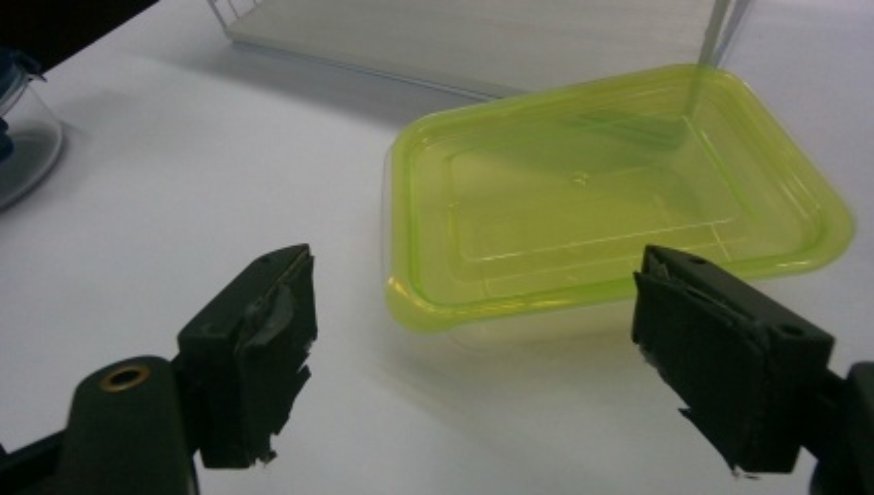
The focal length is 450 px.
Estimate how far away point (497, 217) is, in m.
0.23
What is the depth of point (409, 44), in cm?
32.6
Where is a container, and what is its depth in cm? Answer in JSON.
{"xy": [541, 180], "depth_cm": 24.0}
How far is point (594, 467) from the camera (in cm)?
15.7
